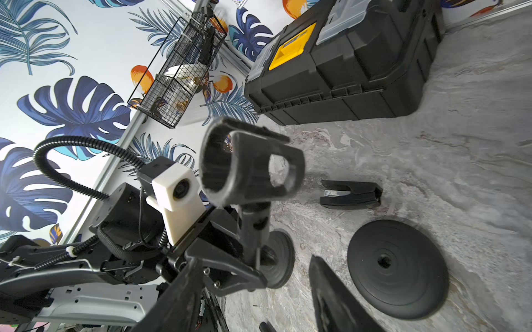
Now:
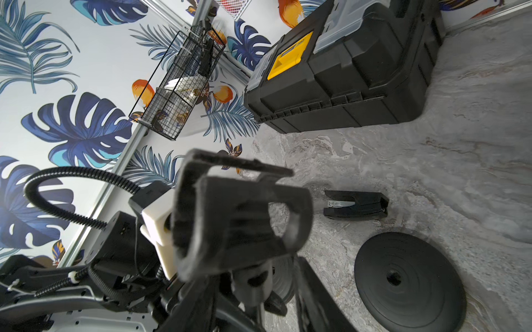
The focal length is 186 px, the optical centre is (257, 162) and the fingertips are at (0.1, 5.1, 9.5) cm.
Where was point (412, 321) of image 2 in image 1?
[399, 300]
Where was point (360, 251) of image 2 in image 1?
[353, 238]
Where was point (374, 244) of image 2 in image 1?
[367, 231]
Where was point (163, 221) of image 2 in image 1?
[173, 188]
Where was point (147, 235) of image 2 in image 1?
[154, 203]
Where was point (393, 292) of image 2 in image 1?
[383, 274]
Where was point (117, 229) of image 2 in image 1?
[125, 198]
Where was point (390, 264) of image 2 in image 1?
[381, 249]
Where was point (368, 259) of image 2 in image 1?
[360, 245]
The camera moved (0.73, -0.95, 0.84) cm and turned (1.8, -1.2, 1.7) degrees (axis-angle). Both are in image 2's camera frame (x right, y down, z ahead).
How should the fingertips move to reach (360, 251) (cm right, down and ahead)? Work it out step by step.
In image 1: (353, 238)
Lens distortion: small
With the camera's turn undone = (353, 238) rotated by (-1.8, 1.2, -1.7) degrees = (362, 243)
Disparity in y = 243 − 251 = -8 px, too small to triangulate
Depth ≈ 29.3 cm
Right of the camera ≈ 16.2 cm
Down from the camera ≈ 13.2 cm
Offset = (right, down, depth) − fingertips = (16.2, 13.2, 29.3) − (0.1, 5.1, 9.5) = (16.1, 8.1, 19.8) cm
Between the fingers? no
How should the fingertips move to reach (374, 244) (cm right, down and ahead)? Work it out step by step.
In image 1: (367, 231)
Lens distortion: small
With the camera's turn undone = (367, 231) rotated by (-1.8, 1.2, -1.7) degrees = (376, 235)
Disparity in y = 235 − 244 = -9 px, too small to triangulate
Depth ≈ 28.1 cm
Right of the camera ≈ 17.7 cm
Down from the camera ≈ 11.6 cm
Offset = (right, down, depth) − fingertips = (17.7, 11.6, 28.1) − (0.1, 5.1, 9.5) = (17.6, 6.5, 18.6) cm
Between the fingers? no
